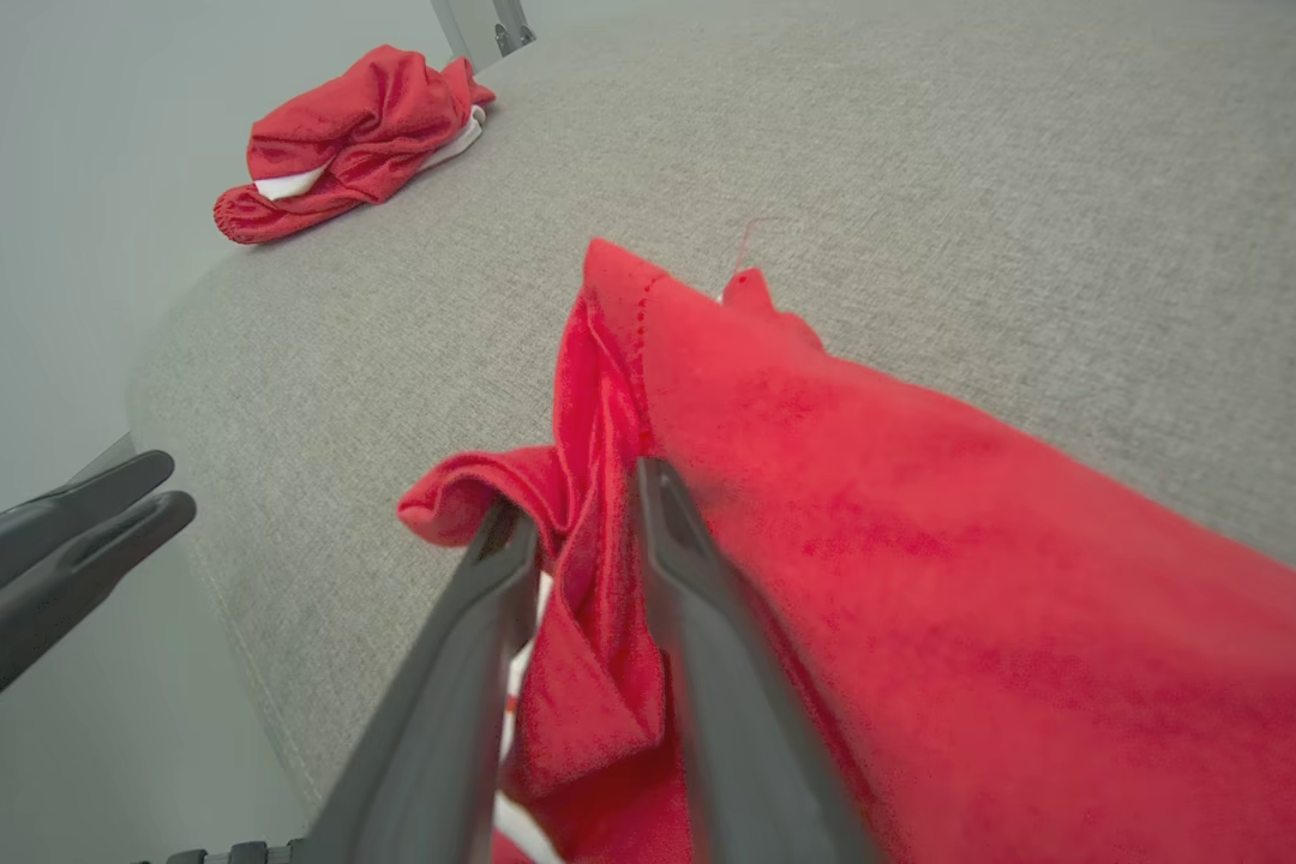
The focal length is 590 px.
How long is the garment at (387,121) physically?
19.2 cm
